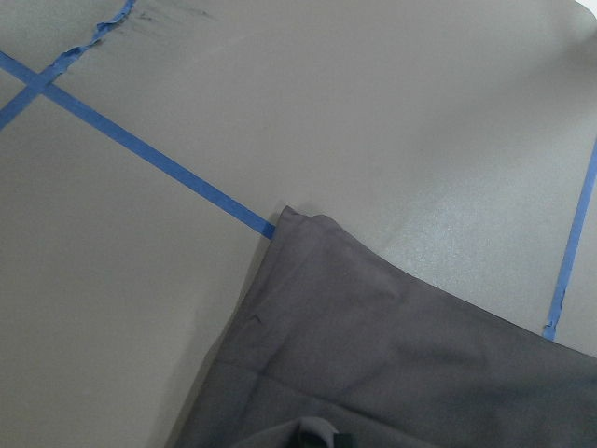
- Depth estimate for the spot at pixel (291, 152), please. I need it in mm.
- 317 millimeters
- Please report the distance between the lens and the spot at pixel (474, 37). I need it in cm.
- 40.6 centimeters
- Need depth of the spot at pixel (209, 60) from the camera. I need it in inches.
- 12.7 inches
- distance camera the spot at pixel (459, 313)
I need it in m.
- 0.311 meters
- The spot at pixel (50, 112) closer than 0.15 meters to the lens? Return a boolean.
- False
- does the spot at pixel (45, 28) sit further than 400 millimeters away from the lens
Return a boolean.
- False
